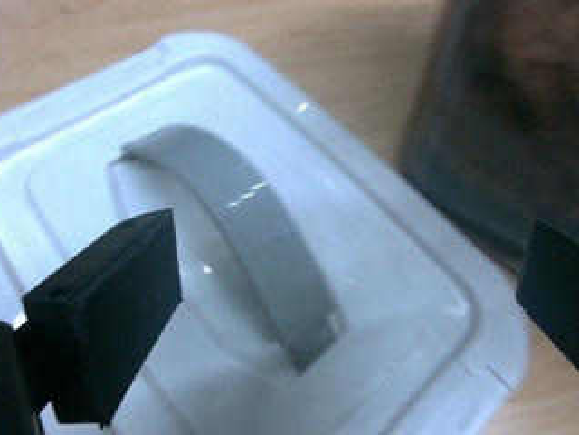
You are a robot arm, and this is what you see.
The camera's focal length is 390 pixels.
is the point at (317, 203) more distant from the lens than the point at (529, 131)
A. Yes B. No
A.
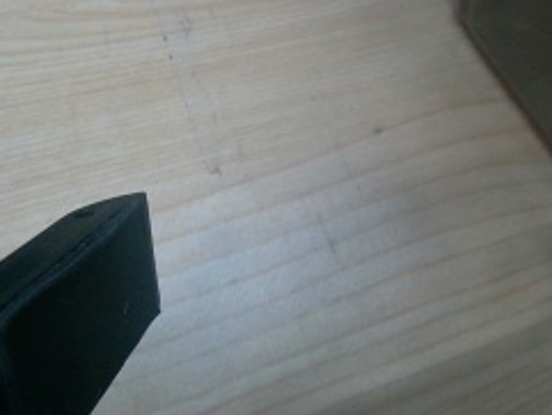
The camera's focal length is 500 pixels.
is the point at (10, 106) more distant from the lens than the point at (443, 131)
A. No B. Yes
B.
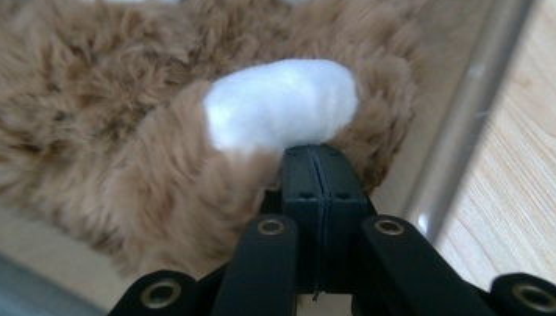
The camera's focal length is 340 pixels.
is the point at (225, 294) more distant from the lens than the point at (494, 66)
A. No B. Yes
A.
